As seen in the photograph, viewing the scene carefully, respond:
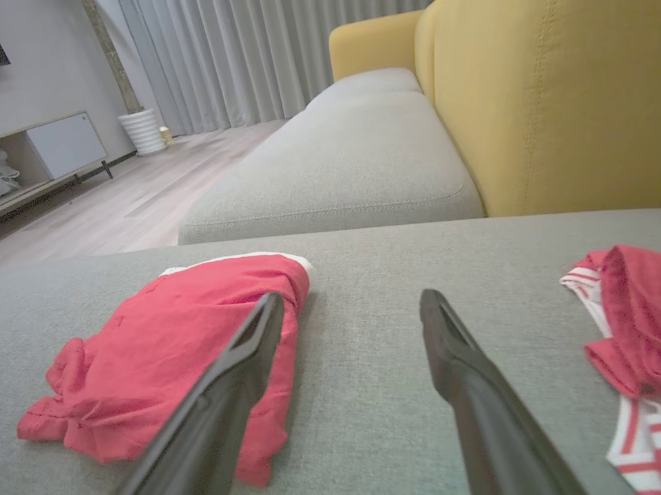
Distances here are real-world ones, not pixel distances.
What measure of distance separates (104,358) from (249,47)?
12.670ft

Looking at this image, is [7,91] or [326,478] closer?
[326,478]

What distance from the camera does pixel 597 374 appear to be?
0.559ft

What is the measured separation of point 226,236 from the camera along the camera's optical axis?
0.60m

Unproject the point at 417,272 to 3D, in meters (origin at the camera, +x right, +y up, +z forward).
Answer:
(0.074, -0.021, 0.282)

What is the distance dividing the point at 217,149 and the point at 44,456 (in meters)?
2.97

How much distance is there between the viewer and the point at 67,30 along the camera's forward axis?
9.152 ft

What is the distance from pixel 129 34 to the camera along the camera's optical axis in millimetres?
3450

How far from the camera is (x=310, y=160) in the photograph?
2.287 ft

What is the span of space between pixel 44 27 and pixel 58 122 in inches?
37.38

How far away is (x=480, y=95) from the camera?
0.58 meters

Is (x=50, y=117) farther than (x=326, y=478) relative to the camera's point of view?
Yes

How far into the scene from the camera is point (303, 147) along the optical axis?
0.79m

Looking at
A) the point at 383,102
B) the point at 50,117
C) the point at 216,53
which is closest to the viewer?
the point at 383,102

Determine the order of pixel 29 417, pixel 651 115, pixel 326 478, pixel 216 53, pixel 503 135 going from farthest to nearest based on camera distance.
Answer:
1. pixel 216 53
2. pixel 503 135
3. pixel 651 115
4. pixel 29 417
5. pixel 326 478

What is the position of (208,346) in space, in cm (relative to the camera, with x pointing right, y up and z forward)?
(-6.9, -5.7, 19.2)

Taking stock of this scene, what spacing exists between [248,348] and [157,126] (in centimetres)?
375.9

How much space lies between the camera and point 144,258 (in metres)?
0.44

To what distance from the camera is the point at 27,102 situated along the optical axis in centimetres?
244.8

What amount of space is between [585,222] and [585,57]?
7.28 inches

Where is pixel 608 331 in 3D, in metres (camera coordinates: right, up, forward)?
(0.166, -0.049, 0.188)

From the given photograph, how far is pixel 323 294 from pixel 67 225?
216.9cm

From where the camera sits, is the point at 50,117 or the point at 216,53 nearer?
the point at 50,117
